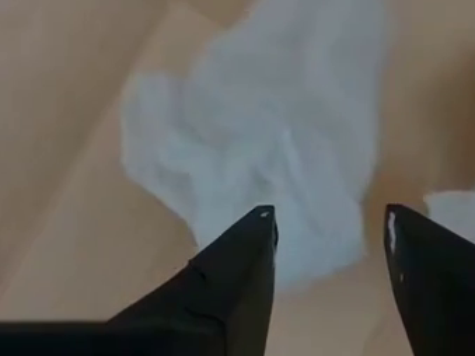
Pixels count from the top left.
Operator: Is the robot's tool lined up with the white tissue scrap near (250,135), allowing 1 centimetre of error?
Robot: Nope.
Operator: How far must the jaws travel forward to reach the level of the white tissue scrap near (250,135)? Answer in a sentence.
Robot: Along the tool axis, the white tissue scrap near (250,135) sits beyond the tool tip by 5.6 centimetres.
